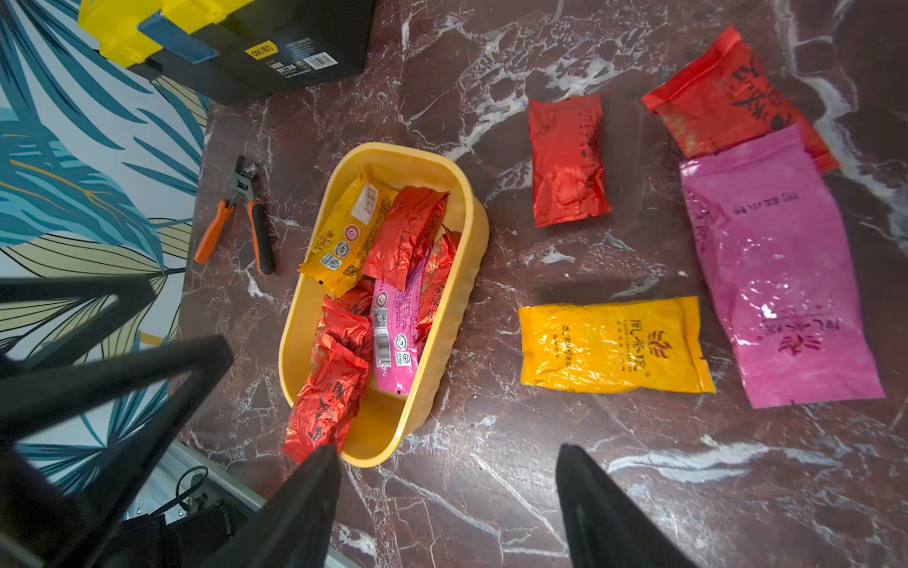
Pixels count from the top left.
If a curtain were drawn across the photo starting from the right edge, would the orange-yellow tea bag at pixel [606, 348] be hidden before the centre is?
yes
Would a gripper entering from the left border of the photo reach the orange-yellow tea bag at pixel [606, 348] sooner than one entering from the right border?
no
